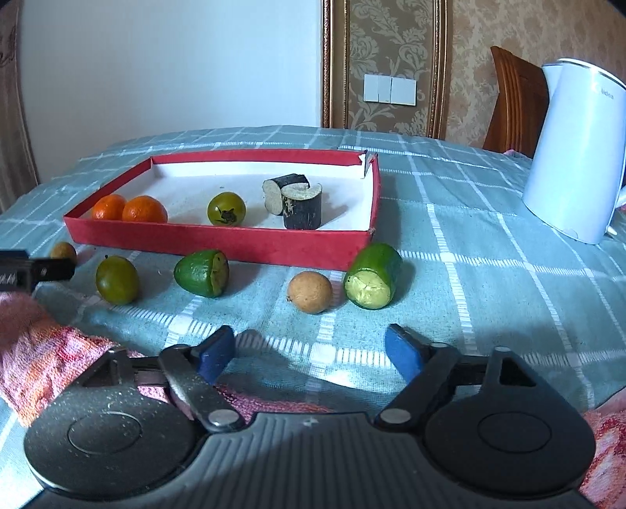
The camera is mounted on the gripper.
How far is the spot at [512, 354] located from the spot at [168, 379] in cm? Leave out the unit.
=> 10.7
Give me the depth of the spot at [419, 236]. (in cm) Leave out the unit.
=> 25.3
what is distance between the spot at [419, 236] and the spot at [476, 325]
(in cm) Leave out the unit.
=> 10.9
